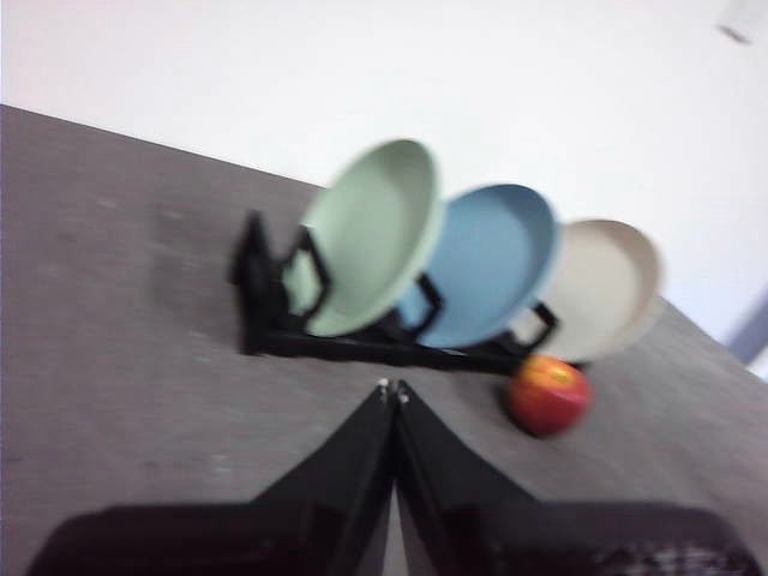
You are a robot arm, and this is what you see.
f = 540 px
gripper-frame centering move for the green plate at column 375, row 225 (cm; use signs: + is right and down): -1.7, 5.3
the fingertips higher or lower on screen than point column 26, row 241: lower
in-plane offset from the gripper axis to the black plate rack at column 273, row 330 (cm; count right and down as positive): -10.3, 12.7
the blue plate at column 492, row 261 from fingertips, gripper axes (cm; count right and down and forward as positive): 10.4, 9.9, 42.5
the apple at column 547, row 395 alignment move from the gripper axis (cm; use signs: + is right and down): 14.1, 19.3
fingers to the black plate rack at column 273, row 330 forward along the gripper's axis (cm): 31.3
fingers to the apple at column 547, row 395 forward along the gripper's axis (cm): 31.7
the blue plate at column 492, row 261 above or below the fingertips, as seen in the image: above
